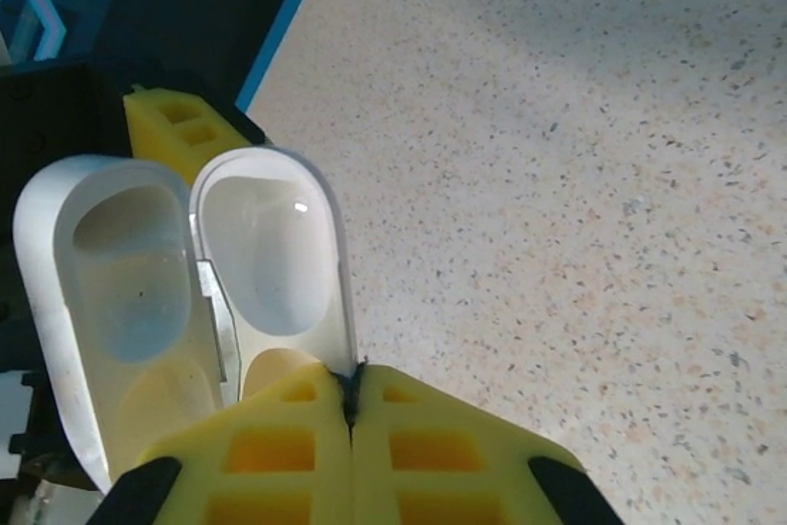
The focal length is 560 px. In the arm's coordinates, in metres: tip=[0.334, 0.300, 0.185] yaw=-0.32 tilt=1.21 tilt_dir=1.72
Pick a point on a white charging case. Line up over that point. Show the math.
White charging case: pixel (180, 298)
Spot straight below the gripper: (753, 449)
Gap right in the picture ~ -0.020 m
Gap up in the picture ~ 0.018 m
Picture right, in the arm's axes = (cos(yaw), sin(yaw)) = (cos(-0.32), sin(-0.32)) = (0.949, -0.315)
Picture up, in the arm's axes = (-sin(yaw), cos(yaw)) = (0.315, 0.949)
Move = gap right * picture right + gap up * picture up = -0.020 * (0.949, -0.315) + 0.018 * (0.315, 0.949) = (-0.013, 0.023) m
Goal = tip + move = (0.334, 0.300) + (-0.013, 0.023) = (0.321, 0.323) m
Length of the move = sqrt((-0.013)**2 + 0.023**2) = 0.026 m
Lined up before the move (within 0.02 m)? 0.026 >= 0.02, so no
